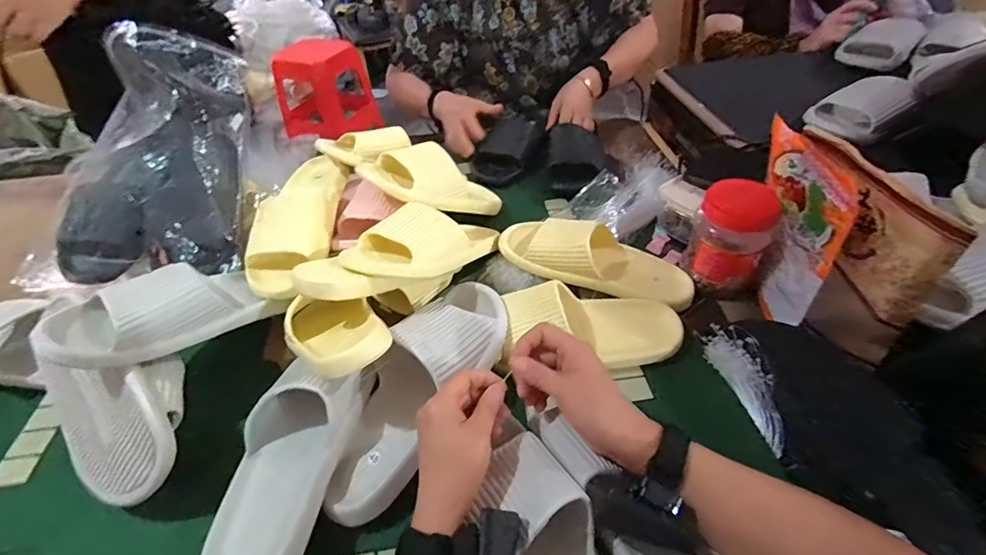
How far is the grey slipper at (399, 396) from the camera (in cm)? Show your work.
Edge pixels: (491, 288), (325, 514)
True span parallel to the image plane ≈ 29.7 cm
Span in the image = √((491 - 325)² + (514 - 288)²) = 280 px
Focal length ≈ 460 px
Distance = focal length × true span / span in the image = 460 × 29.7 / 280 = 48.8 cm
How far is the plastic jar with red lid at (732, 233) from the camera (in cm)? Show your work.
Edge pixels: (751, 180), (714, 289)
True span parallel to the image plane ≈ 15.3 cm
Span in the image = √((751 - 714)² + (289 - 180)²) = 115 px
Distance = focal length × true span / span in the image = 460 × 15.3 / 115 = 61.2 cm
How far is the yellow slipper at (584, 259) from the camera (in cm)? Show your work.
Edge pixels: (499, 234), (694, 286)
True span parallel to the image plane ≈ 27.3 cm
Span in the image = √((694 - 499)² + (286 - 234)²) = 202 px
Distance = focal length × true span / span in the image = 460 × 27.3 / 202 = 62.2 cm
